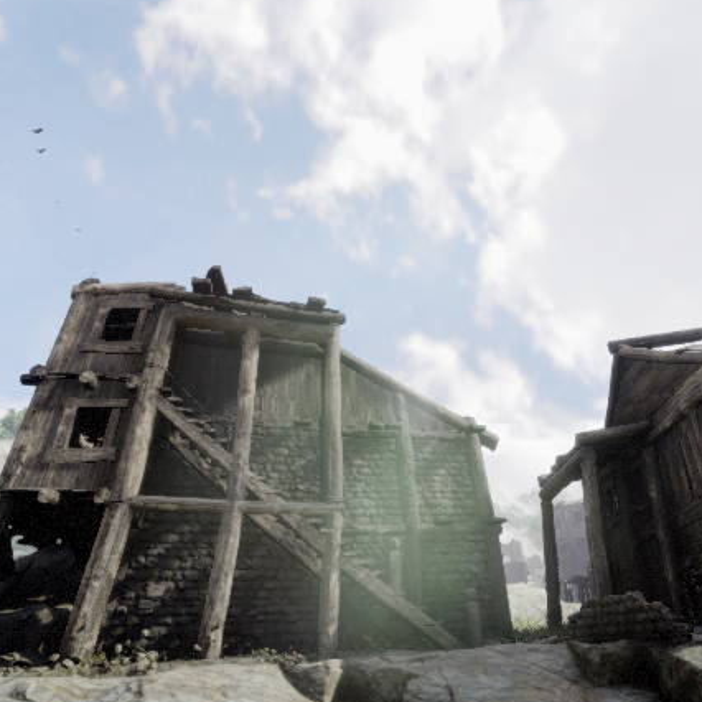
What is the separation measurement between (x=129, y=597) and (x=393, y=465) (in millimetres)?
7358

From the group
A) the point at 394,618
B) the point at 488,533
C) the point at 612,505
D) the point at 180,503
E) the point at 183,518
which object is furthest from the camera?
the point at 612,505

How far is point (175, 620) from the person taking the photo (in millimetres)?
13454

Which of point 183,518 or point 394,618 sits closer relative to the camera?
point 394,618

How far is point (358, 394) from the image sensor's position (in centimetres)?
1735

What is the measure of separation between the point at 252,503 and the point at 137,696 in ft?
16.8

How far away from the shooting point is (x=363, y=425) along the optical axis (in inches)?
663

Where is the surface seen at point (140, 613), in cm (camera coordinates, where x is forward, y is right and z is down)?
(1339, -473, 605)

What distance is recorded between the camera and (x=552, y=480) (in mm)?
17534

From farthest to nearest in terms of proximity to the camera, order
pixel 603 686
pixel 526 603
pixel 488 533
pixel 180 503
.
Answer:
1. pixel 526 603
2. pixel 488 533
3. pixel 180 503
4. pixel 603 686

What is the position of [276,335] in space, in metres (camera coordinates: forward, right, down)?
(15.32, -2.02, -0.45)

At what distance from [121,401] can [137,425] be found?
34.2 inches

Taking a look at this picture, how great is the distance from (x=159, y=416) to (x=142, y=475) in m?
2.27

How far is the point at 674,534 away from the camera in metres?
13.6

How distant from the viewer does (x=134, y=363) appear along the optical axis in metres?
14.3

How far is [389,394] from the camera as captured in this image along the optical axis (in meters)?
17.6

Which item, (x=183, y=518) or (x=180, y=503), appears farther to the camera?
(x=183, y=518)

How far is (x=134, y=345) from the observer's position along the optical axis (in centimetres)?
1445

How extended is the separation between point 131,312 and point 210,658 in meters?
8.63

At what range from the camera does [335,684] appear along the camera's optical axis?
32.6 ft

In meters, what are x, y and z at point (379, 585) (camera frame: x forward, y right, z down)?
(12.51, 0.74, 5.39)

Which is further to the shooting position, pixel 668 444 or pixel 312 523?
pixel 668 444

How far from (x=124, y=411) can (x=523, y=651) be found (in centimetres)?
1034
